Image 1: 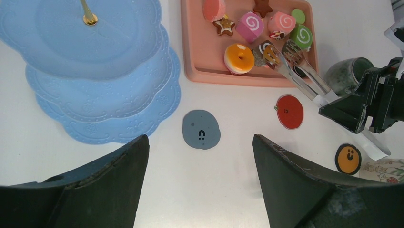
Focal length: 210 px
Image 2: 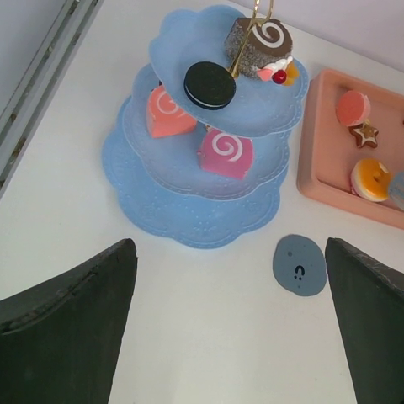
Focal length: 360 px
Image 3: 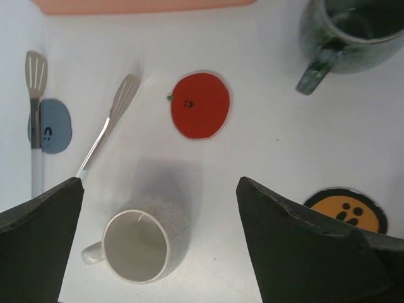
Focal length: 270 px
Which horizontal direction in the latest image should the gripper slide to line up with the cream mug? left
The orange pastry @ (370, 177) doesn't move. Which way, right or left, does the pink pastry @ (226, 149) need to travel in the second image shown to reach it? right
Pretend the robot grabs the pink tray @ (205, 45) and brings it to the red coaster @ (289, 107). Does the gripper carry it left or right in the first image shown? right
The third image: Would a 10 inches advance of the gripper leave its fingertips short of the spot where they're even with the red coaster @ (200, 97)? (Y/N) N
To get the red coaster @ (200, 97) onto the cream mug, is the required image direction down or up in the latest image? down
